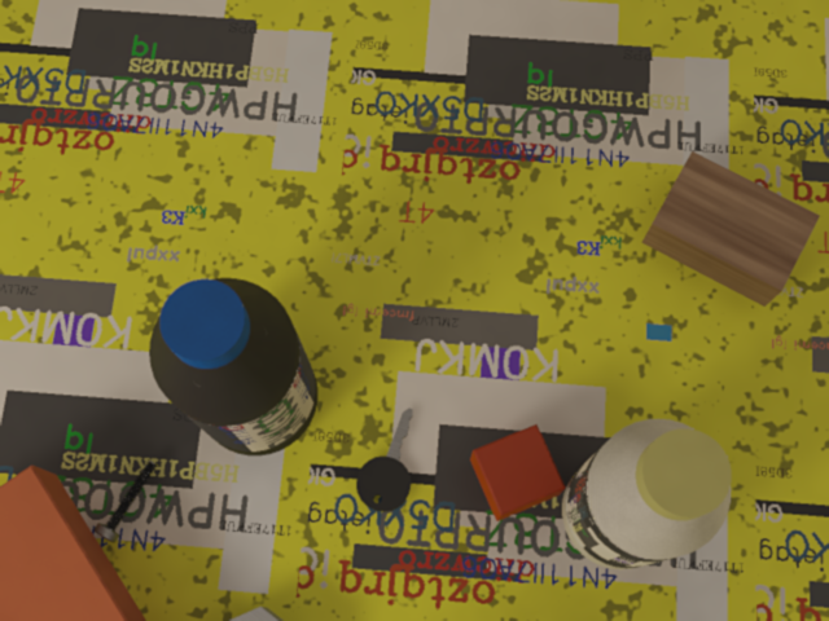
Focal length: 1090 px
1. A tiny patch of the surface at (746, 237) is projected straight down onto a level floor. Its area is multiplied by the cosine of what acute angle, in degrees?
roughly 0 deg
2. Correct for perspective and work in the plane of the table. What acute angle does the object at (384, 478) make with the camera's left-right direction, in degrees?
roughly 89 deg
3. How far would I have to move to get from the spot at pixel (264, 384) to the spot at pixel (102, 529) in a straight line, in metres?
roughly 0.13 meters
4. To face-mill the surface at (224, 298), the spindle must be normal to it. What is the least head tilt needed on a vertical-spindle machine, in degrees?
roughly 0 deg
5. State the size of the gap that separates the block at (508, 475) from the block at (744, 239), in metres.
roughly 0.11 meters
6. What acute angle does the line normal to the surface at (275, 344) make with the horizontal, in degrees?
roughly 30 deg
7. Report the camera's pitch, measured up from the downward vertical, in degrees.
roughly 16 deg
